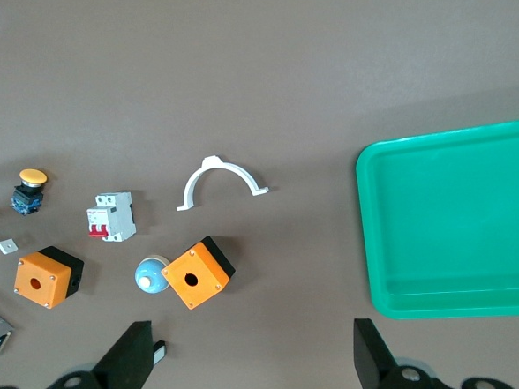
How far left or right should I steer the arm to line up with the white clip @ (212, 162)? -> Left by 8.3 cm
If the hand keeps moving straight where it points, how far until the fingertips are level with the white clip @ (212, 162)? -> About 37.1 cm
Which direction along the image's vertical axis must the gripper shift to point at the white clip @ (212, 162)? -> Up
